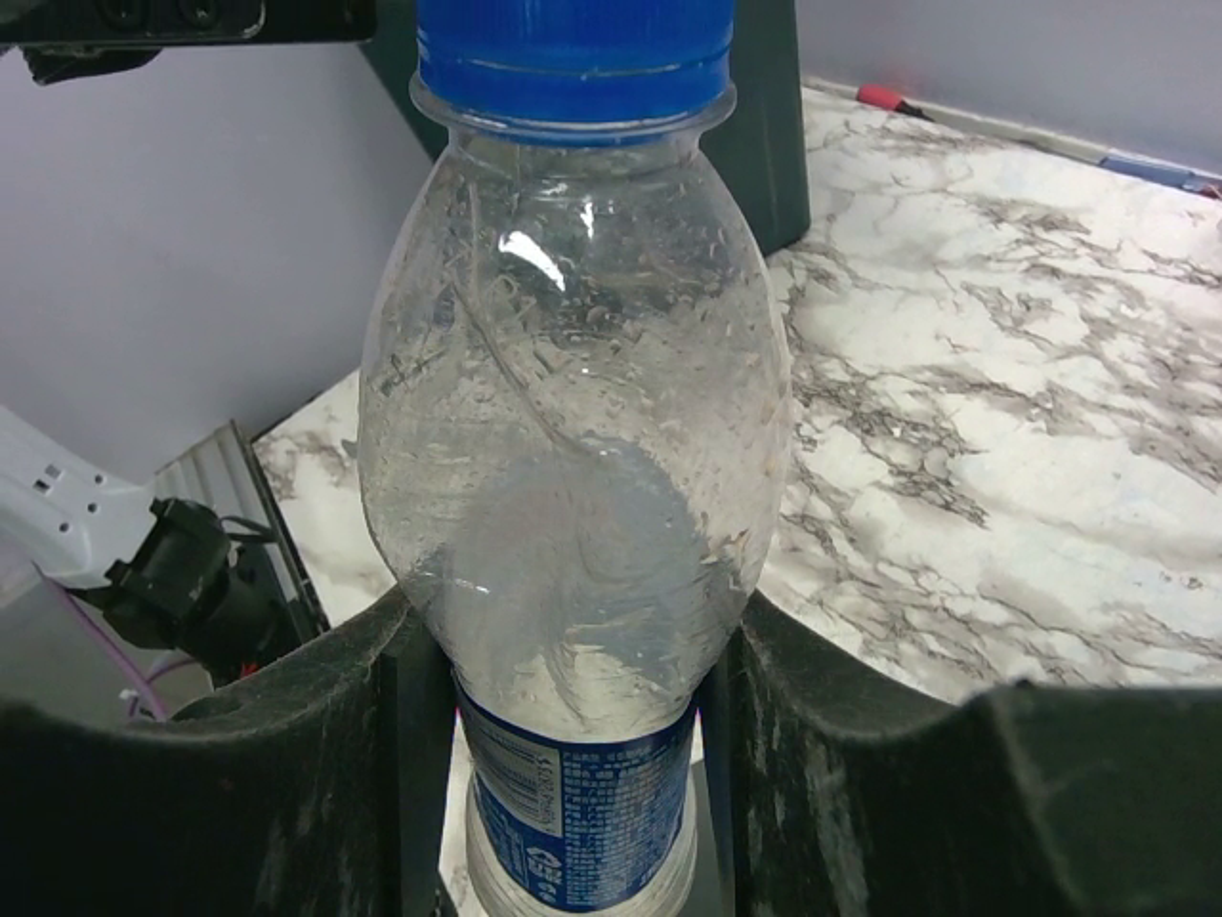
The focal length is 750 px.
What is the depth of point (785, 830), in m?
0.066
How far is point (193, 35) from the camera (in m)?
0.110
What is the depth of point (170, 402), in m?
0.737
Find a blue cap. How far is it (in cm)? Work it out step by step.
Location: (562, 62)
Edge pixels: (421, 62), (726, 62)
Apparent size = 726 − 421 = 305 px
Real size ≈ 3.0 cm
Depth = focal length × real size ÷ apparent size = 750 × 3.0 ÷ 305 = 7.4 cm
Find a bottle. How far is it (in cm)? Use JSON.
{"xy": [575, 373], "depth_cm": 7.6}
